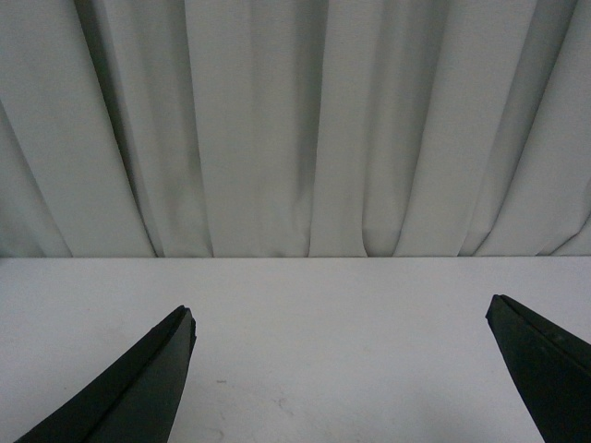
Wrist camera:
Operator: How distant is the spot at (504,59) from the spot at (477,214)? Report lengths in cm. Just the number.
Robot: 21.3
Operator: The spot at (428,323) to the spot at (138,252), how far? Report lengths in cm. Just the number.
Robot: 43.2
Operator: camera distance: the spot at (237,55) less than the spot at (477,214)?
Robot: yes
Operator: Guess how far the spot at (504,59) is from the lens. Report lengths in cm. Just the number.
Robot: 37.0
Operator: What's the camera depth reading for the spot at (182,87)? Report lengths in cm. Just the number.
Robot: 41.9
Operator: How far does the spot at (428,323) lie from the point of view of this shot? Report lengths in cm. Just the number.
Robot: 45.6
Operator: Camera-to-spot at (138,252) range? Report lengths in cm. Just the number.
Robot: 56.9
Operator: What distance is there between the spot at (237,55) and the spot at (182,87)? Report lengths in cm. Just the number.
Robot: 8.1
